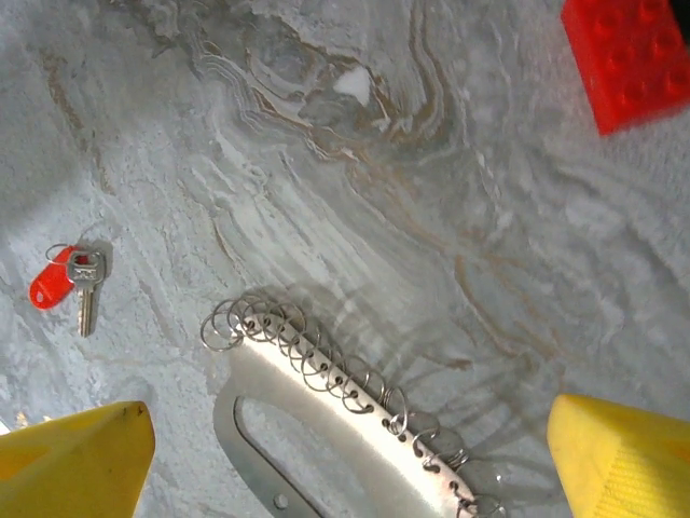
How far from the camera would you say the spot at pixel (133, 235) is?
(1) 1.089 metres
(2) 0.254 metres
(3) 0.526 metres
(2) 0.254 metres
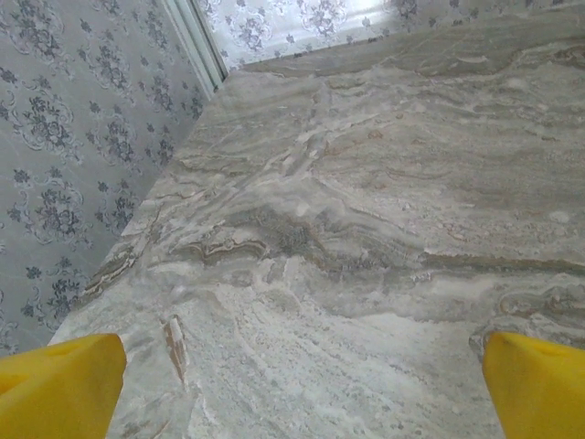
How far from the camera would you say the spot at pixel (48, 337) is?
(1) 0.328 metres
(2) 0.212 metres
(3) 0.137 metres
(1) 0.328 metres
